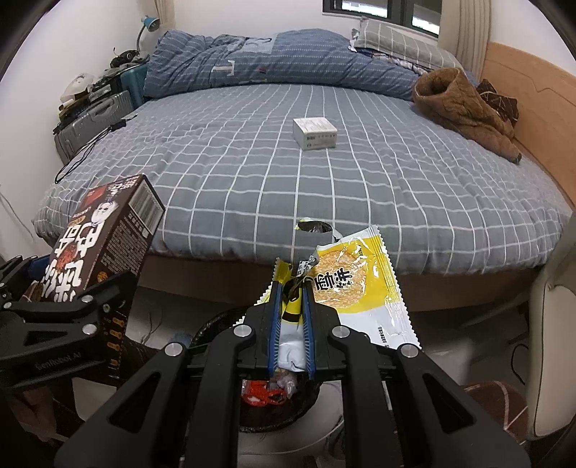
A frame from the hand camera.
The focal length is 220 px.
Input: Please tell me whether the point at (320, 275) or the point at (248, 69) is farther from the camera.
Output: The point at (248, 69) is further.
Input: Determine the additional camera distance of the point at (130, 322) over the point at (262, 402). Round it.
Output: I'd say 19cm.
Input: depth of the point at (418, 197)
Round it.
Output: Around 30cm.
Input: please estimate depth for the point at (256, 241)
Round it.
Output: Depth: 28cm.
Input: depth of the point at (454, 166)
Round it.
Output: Roughly 38cm.
